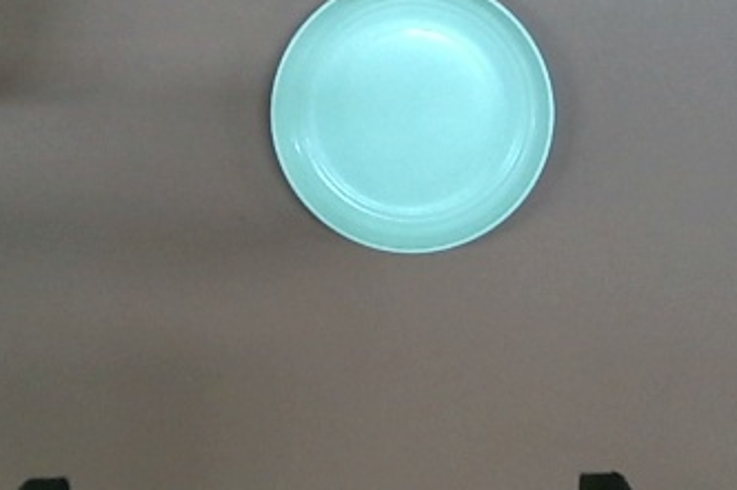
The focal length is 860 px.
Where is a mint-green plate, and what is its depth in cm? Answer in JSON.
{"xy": [411, 94], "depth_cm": 60.9}
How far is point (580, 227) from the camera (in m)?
0.64
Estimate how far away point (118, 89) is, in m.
0.62
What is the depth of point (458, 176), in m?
0.62
